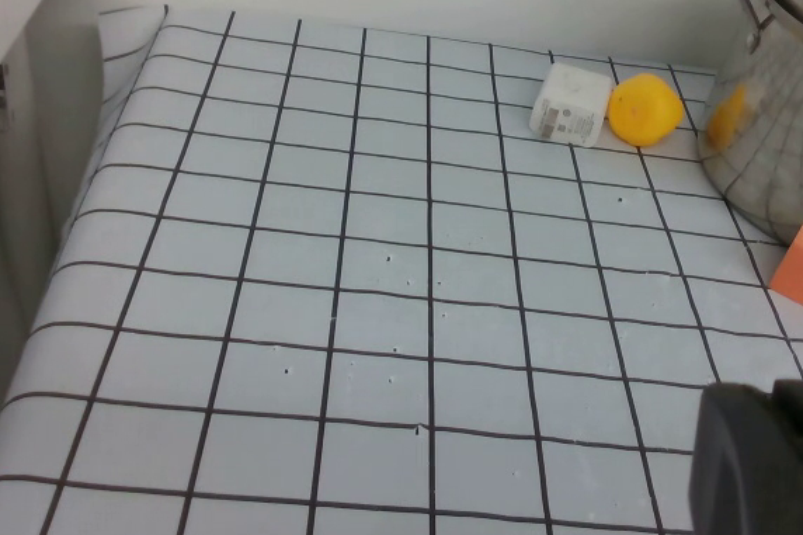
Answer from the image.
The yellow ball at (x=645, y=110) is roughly 5 cm across.
